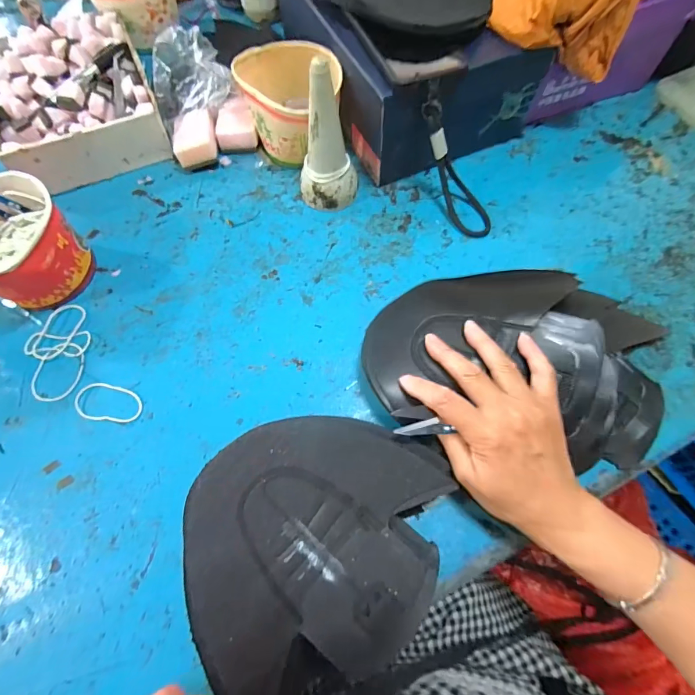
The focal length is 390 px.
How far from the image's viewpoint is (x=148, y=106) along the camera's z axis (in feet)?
1.57

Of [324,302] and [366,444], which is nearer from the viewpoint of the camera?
[366,444]

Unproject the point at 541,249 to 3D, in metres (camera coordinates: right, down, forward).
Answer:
(0.218, -0.110, 0.435)

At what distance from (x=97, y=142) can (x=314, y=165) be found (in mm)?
273

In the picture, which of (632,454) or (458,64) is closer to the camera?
(632,454)

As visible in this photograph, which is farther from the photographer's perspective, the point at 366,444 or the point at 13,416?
the point at 13,416

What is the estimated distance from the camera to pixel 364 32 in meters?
0.41

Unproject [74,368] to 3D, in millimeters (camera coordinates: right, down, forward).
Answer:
(-274, 21, 390)

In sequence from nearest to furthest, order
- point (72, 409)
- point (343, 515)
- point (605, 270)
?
1. point (343, 515)
2. point (72, 409)
3. point (605, 270)

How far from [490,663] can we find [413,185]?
51.0 centimetres

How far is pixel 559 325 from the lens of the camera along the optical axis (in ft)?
1.06

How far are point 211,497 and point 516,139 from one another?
552mm

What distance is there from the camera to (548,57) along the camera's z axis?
16.71 inches

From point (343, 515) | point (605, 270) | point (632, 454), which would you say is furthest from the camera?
point (605, 270)

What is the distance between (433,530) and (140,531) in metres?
0.25

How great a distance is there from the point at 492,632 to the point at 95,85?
78.4 centimetres

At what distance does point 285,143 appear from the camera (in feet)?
1.53

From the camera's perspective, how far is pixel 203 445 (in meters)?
0.36

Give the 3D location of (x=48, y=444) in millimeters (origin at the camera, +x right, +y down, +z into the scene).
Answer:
(-275, 90, 357)

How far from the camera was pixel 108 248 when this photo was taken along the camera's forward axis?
45.7cm

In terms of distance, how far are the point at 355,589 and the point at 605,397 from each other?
248mm

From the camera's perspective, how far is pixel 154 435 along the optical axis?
361mm

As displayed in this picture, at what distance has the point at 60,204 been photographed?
48.4cm
